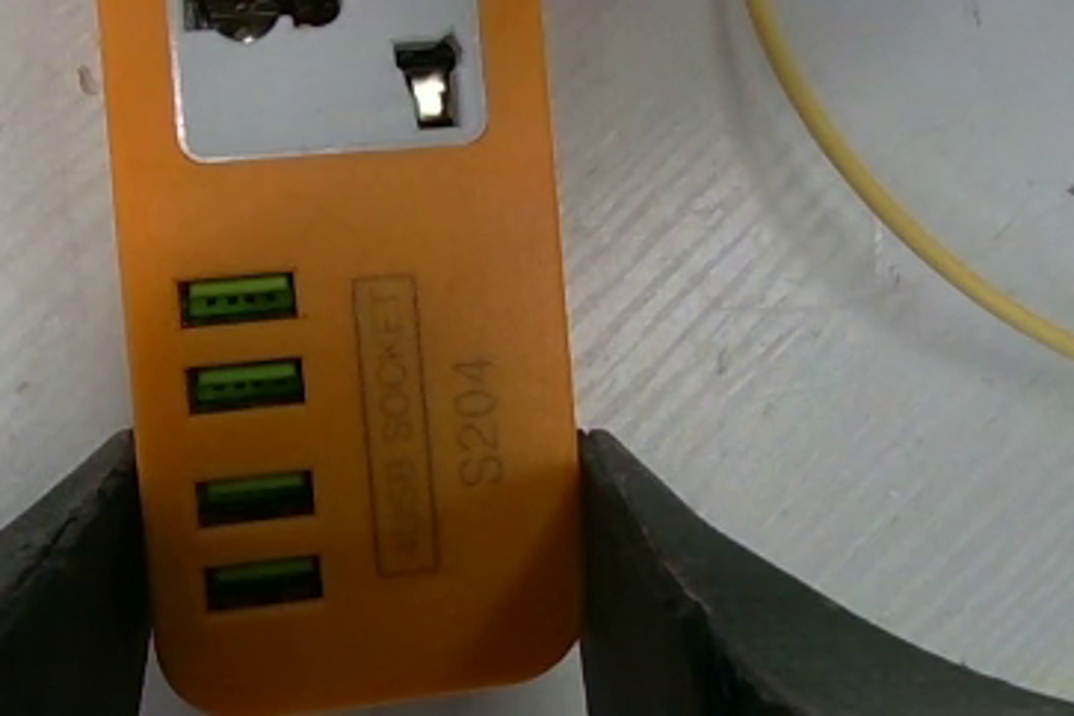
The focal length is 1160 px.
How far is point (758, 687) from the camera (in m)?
0.072
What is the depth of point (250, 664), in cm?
12.6
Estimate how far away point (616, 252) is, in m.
0.163
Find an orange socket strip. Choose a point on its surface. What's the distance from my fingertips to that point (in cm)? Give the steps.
Where the fingertips would meet: pixel (375, 449), depth ≈ 14.8 cm
Orange socket strip: pixel (415, 575), depth ≈ 12.9 cm
Ahead = object depth − fingertip depth = 12.9 − 14.8 = -1.9 cm
Right of the fingertips ≈ 0.6 cm
Down from the fingertips ≈ 1.1 cm
Straight-line distance = √(ahead² + right² + down²) = √((-1.9)² + 0.6² + 1.1²) = 2.3 cm
